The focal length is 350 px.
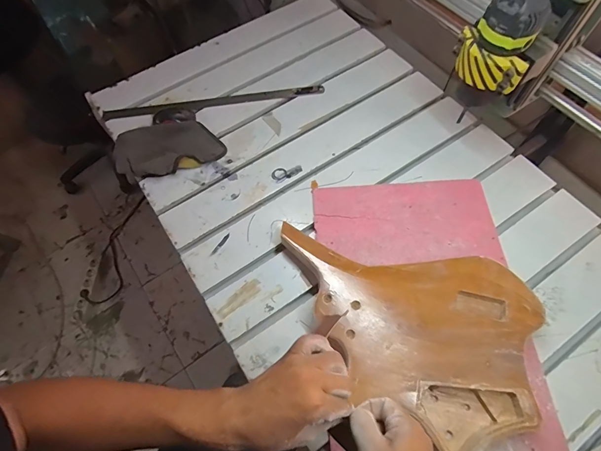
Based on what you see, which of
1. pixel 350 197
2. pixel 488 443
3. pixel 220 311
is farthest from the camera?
pixel 350 197

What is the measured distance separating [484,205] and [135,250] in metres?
1.41

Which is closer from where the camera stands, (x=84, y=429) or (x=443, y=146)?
(x=84, y=429)

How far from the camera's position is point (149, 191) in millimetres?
729

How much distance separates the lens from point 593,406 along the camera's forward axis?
1.713 feet

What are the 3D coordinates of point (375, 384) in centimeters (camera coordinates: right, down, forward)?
(10.8, 22.8, 50.1)

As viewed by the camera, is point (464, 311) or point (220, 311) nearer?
point (464, 311)

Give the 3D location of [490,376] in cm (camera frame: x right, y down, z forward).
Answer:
(26.9, 21.4, 49.5)

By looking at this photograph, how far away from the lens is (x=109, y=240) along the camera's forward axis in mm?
1586

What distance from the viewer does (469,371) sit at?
1.641 ft

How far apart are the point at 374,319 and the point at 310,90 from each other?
0.56 metres

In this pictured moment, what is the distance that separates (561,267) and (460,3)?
1.940 ft

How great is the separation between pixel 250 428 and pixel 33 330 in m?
1.50

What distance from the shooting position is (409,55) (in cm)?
99.2

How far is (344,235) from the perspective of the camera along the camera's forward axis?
25.86 inches

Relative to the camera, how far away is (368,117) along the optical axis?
79.4cm

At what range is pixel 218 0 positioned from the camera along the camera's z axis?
1728 mm

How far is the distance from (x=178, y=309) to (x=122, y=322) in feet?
0.76

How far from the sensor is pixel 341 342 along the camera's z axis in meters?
0.52

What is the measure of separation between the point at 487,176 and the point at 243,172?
0.50 meters

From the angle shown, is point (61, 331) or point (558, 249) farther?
point (61, 331)

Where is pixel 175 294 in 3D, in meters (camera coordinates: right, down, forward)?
(-0.523, 0.288, 1.462)

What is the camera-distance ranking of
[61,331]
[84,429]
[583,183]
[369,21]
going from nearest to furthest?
1. [84,429]
2. [583,183]
3. [369,21]
4. [61,331]
